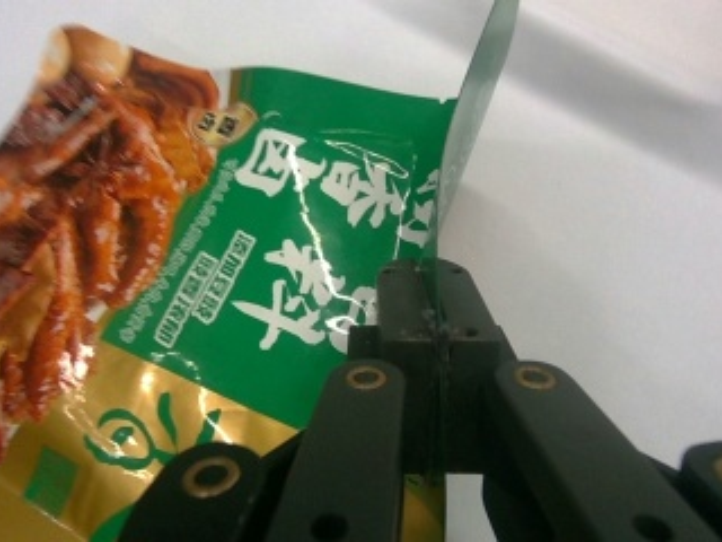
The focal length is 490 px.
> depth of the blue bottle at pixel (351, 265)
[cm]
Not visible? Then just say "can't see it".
can't see it
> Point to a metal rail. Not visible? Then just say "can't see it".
can't see it
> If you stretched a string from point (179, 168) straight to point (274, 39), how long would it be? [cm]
8.0 centimetres
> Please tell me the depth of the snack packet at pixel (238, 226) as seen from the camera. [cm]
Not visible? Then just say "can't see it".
14.9 centimetres
